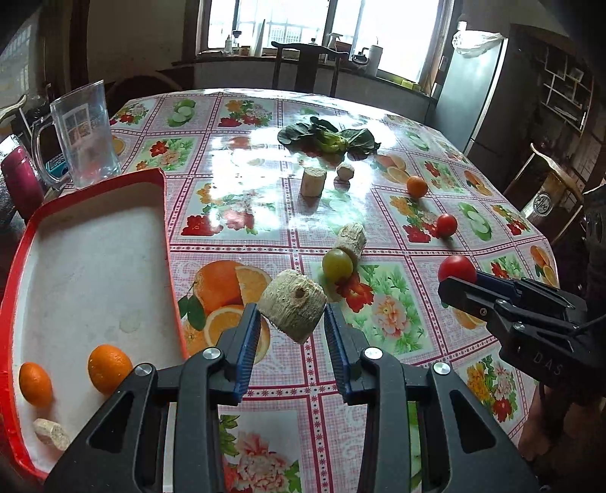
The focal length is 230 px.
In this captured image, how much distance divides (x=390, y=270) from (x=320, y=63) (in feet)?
4.907

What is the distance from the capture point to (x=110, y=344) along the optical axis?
0.127 m

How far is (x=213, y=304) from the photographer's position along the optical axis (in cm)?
17.0

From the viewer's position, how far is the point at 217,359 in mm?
74

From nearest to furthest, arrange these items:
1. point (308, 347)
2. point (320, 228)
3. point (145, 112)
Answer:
point (308, 347) → point (320, 228) → point (145, 112)

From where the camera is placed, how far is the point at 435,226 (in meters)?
0.283

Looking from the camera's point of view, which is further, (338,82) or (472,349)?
(338,82)

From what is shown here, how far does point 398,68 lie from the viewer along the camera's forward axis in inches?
48.60

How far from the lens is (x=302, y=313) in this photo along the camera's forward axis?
3.92 inches

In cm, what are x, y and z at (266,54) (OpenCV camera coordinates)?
(-16.3, -128.5, 113.8)

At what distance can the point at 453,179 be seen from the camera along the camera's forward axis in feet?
1.258

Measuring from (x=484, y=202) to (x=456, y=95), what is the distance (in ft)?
4.718

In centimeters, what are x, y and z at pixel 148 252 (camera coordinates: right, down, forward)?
(-13.2, 0.3, 18.7)

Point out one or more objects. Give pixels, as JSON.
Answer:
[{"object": "clear plastic jug", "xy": [85, 133]}]

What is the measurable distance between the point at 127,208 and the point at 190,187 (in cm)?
8.3

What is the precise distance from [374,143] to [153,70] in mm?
1598

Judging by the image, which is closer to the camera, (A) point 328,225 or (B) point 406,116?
(A) point 328,225

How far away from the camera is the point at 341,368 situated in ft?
0.249
